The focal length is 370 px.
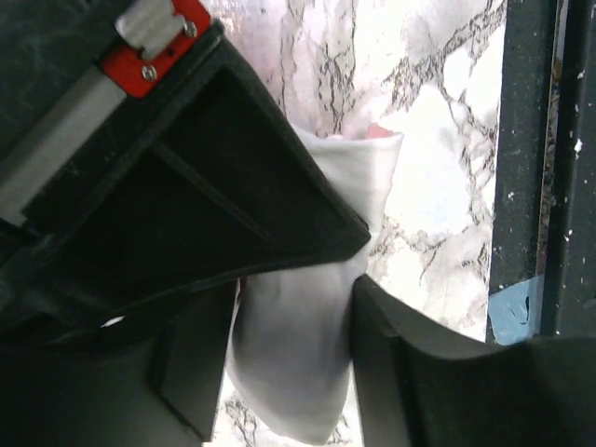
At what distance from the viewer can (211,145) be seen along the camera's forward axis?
83 millimetres

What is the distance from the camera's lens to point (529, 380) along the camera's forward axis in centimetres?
3.2

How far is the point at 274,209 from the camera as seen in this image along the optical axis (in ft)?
0.332

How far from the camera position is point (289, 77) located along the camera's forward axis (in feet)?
0.445

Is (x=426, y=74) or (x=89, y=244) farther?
(x=426, y=74)

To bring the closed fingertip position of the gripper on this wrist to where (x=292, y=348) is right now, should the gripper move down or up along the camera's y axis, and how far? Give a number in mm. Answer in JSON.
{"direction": "down", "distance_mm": 22}

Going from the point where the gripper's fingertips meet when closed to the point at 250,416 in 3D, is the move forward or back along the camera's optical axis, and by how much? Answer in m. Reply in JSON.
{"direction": "forward", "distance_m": 0.021}

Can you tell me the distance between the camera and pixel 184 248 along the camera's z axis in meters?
0.093

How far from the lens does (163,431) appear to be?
0.253ft

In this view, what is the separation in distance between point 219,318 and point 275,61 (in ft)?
0.309

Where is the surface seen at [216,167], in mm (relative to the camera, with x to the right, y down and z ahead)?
(-20, -14, 86)

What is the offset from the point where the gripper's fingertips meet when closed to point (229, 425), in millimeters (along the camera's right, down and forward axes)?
(-27, 75, 22)

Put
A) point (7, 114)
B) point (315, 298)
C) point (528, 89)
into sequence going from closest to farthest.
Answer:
point (7, 114)
point (315, 298)
point (528, 89)

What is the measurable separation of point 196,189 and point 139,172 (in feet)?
0.042

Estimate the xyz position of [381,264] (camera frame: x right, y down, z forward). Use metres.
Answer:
(0.034, 0.015, 0.152)

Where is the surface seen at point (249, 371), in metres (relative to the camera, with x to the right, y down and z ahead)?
(-0.018, 0.050, 0.127)

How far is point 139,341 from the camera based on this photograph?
70 millimetres

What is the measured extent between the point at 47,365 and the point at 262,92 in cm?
6.1

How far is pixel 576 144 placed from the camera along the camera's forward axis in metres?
0.142

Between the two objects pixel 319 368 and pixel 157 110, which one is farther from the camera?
pixel 319 368

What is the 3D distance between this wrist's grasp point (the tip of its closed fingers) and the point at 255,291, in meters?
0.027

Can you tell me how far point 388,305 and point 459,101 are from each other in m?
0.088

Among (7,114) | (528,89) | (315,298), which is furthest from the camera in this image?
(528,89)

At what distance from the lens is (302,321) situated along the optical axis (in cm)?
12.2

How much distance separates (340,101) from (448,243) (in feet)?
0.236

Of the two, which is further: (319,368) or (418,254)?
(418,254)

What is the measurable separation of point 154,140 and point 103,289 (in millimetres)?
39
